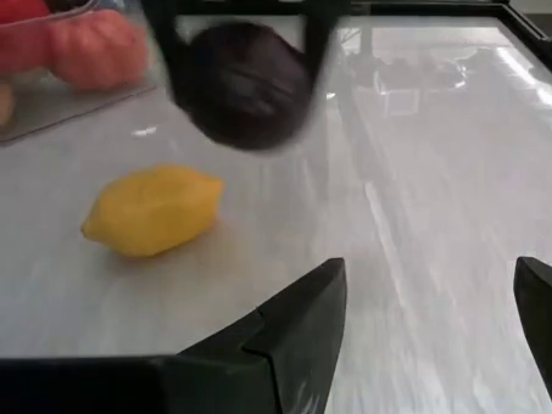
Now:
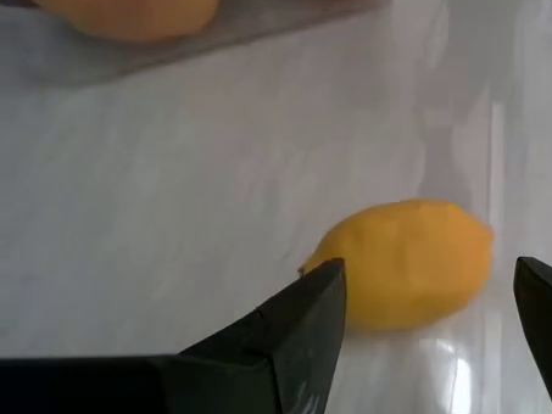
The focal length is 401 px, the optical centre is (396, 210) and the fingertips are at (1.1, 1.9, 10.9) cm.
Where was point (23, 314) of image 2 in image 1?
out of view
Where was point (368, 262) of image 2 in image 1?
[120, 203]
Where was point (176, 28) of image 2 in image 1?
out of view
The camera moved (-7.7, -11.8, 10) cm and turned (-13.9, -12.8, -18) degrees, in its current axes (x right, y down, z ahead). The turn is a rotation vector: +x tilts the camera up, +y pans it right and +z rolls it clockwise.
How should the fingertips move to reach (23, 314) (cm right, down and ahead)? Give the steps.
Match in image 1: out of view, so can't triangulate
Depth by eye ≈ 15.8 cm
Right of the camera ≈ -14.9 cm
Down from the camera ≈ 4.2 cm
Offset = (right, down, depth) − fingertips = (-14.9, 4.2, 15.8) − (1.1, 1.9, 10.9) = (-16.0, 2.3, 4.9) cm
Between the fingers? no
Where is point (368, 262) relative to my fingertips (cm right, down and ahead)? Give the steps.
Match in image 1: (120, 203)
Lens distortion: small
Corrected for the turn = (120, 203) rotated by (13.9, 12.8, 18) degrees = (253, 43)
Parallax in y = 43 − 262 = -219 px
Pixels from centre = 43 − 210 = -167 px
Depth = (focal length × move down − pixels from centre × move ahead) / parallax = (401 × (-11.8) − (-167) × 10) / (-219) = (-4731.8 − (-1670)) / (-219) = -3061.8 / (-219) = 14.0 cm
Right of the camera = (x − centre x) × depth / focal length = (368 − 396) × 14.0 / 401 = -1.0 cm
Down from the camera = (y − centre y) × depth / focal length = (262 − 210) × 14.0 / 401 = 1.8 cm
Offset = (right, down, depth) − fingertips = (-1.0, 1.8, 14.0) − (1.1, 1.9, 10.9) = (-2.1, -0.1, 3.1) cm
Between the fingers? no
